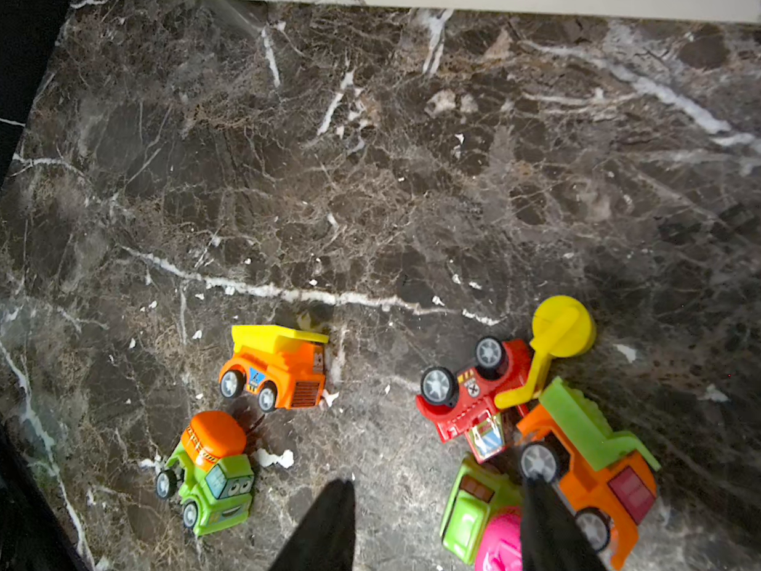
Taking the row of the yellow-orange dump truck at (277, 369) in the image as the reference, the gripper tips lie below it.
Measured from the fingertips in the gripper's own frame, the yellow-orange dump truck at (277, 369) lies 2.9 inches to the left, 1.7 inches down and 3.5 inches forward.
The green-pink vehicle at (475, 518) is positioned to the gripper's right.
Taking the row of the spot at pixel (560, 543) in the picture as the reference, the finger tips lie above it.
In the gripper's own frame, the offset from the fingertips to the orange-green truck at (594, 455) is 2.0 inches to the right, 0.9 inches down and 1.1 inches forward.
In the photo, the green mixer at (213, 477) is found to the left of the gripper.
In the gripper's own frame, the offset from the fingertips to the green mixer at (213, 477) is 4.2 inches to the left, 3.7 inches down and 2.9 inches forward.
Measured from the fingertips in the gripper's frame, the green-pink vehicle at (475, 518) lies 0.6 inches to the right, 1.9 inches down and 1.0 inches forward.
